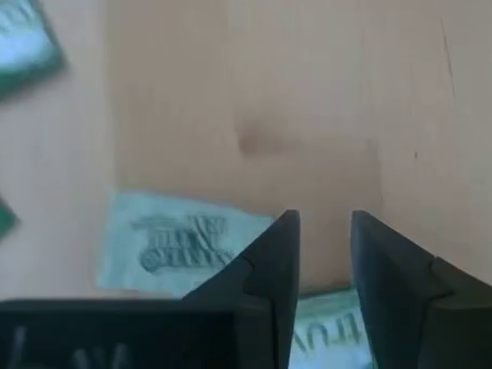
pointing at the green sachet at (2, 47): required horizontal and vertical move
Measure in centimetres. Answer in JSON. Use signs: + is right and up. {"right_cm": -11.7, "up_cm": 5.3}
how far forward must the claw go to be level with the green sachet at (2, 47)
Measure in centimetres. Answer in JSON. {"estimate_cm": 3.9}
